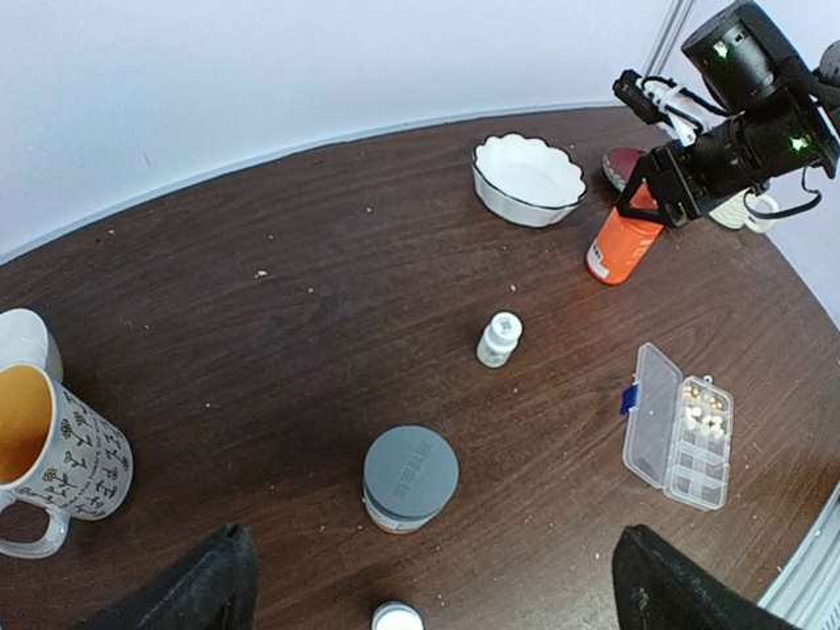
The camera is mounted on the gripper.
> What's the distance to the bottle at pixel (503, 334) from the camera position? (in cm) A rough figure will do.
35 cm from the camera.
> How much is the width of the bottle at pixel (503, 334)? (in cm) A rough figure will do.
Just about 3 cm.
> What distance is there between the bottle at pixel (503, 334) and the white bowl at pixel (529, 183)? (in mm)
About 263 mm, straight-line.
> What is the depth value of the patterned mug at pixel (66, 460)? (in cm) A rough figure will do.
Roughly 20 cm from the viewpoint.
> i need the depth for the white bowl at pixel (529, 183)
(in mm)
The white bowl at pixel (529, 183) sits about 527 mm away.
